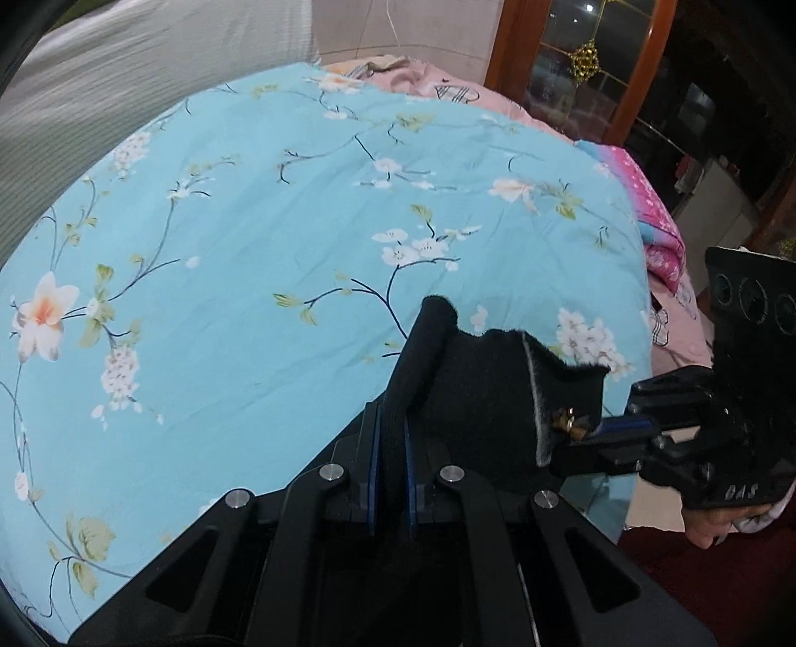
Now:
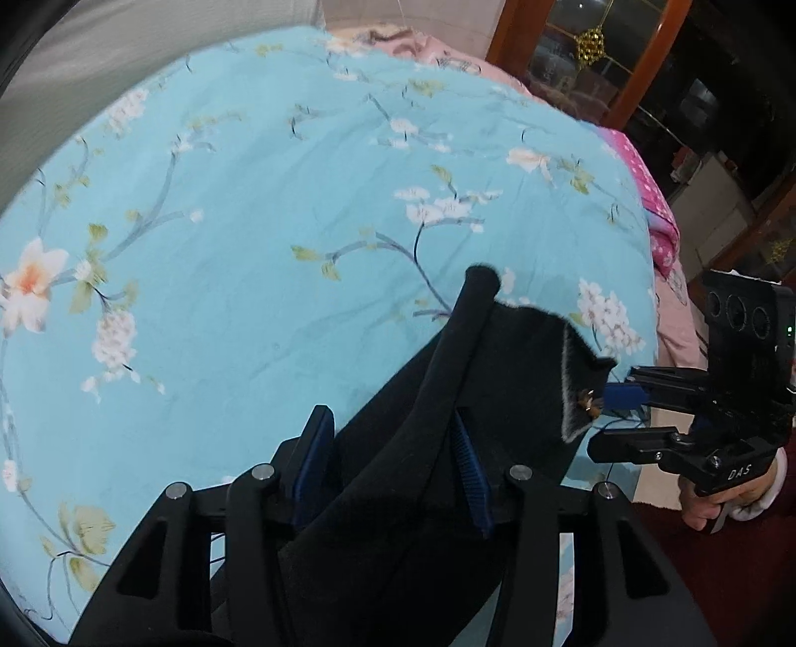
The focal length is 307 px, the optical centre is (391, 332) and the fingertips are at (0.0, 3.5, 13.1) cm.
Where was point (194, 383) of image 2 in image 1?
[188, 416]
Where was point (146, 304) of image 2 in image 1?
[147, 343]
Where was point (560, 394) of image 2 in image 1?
[533, 417]
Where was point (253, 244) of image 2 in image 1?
[241, 290]
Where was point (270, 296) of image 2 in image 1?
[254, 340]
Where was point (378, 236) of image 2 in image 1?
[353, 280]
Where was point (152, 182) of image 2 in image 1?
[154, 226]
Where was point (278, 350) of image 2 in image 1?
[260, 389]
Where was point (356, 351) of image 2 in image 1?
[329, 390]
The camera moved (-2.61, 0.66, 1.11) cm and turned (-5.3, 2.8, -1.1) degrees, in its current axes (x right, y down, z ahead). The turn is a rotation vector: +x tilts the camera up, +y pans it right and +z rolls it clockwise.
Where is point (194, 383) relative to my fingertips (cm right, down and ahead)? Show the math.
Same point in image 1: (188, 416)
Lens distortion: too large to triangulate
Depth ≈ 13.7 cm
Right of the camera ≈ -10.5 cm
Down from the camera ≈ 2.7 cm
Offset = (right, down, depth) − fingertips = (-10.5, 2.7, 13.7) − (0.0, 3.5, 13.1) = (-10.5, -0.8, 0.6) cm
Is that point where the fingertips would close? no
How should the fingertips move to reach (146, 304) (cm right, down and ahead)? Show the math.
Same point in image 1: (147, 343)
Lens distortion: too large to triangulate
Depth ≈ 14.8 cm
Right of the camera ≈ -15.6 cm
Down from the camera ≈ -1.7 cm
Offset = (right, down, depth) − fingertips = (-15.6, -1.7, 14.8) − (0.0, 3.5, 13.1) = (-15.6, -5.2, 1.7) cm
Is that point where the fingertips would close? no
